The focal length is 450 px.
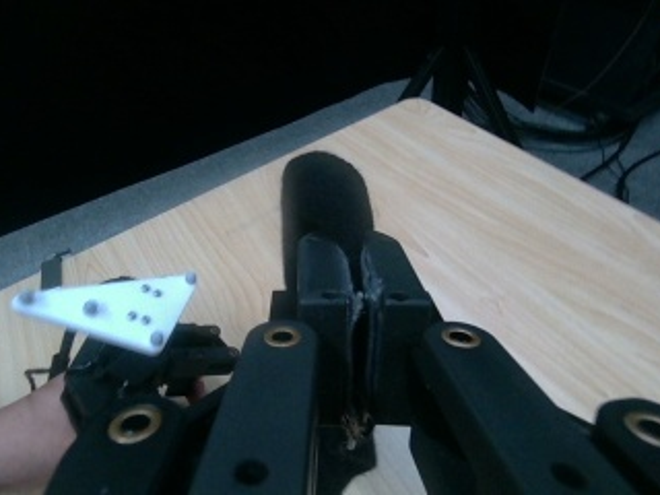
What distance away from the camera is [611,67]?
1.509 metres

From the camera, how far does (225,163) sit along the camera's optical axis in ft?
5.363

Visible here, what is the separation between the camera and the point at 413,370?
3.11 inches

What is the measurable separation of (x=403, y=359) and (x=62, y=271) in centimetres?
48.2

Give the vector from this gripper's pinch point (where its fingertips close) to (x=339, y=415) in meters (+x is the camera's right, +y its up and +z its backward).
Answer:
(0.000, -0.023, 0.029)

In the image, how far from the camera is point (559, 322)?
0.380 metres

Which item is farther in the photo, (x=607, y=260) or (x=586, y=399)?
(x=607, y=260)

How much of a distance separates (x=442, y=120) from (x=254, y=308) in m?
0.364

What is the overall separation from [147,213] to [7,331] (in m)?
1.134

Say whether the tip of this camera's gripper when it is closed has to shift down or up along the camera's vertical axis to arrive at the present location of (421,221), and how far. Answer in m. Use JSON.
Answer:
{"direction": "up", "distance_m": 0.035}

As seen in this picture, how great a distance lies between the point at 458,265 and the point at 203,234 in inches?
10.57

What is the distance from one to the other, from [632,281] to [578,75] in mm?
1455

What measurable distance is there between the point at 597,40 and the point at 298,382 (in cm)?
179.9

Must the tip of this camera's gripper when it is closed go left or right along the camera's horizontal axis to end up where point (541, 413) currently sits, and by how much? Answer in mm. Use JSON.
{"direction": "right", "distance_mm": 25}

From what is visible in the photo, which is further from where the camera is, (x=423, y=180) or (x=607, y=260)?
(x=423, y=180)

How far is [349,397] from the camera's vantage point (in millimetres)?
85

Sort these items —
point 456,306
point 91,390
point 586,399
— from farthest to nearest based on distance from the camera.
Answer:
1. point 456,306
2. point 586,399
3. point 91,390

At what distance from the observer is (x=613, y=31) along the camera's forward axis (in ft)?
4.745

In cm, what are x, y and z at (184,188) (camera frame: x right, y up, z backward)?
(-51.7, 20.9, -155.8)

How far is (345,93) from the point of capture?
1053 millimetres

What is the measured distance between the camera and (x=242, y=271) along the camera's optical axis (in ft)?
1.462

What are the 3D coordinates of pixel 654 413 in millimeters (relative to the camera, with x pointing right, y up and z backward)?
(41, -21, -60)

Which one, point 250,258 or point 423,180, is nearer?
point 250,258

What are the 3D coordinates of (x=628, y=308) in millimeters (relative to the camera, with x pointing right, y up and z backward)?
(245, -50, -385)

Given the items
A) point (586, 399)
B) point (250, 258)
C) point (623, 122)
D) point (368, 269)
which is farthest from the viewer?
point (623, 122)

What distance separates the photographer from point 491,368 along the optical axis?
6.7cm

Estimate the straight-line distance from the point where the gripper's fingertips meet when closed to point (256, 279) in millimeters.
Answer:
333
